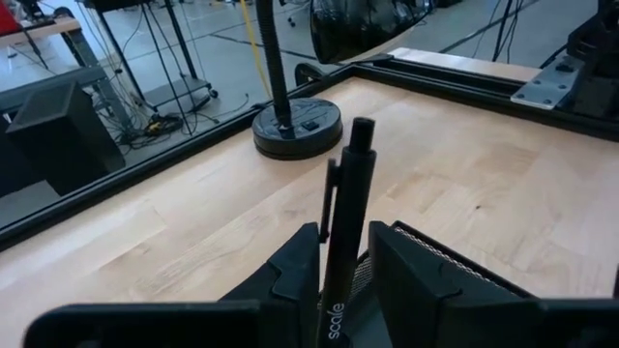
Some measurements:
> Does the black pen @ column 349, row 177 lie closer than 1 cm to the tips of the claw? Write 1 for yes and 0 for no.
0
